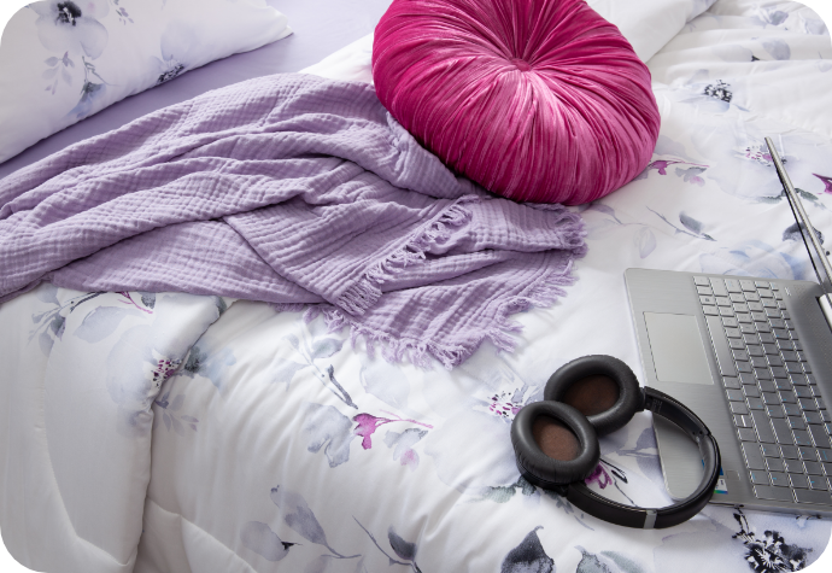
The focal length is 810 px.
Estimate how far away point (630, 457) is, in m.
0.854
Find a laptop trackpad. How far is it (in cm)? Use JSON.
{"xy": [677, 349], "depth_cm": 95.8}
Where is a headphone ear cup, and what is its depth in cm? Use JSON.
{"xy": [598, 391], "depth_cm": 88.4}
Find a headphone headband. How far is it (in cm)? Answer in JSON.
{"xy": [674, 509], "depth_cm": 77.6}
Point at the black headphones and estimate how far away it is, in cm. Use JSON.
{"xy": [591, 416], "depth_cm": 85.7}
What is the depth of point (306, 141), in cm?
109.8
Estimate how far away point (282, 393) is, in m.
0.904
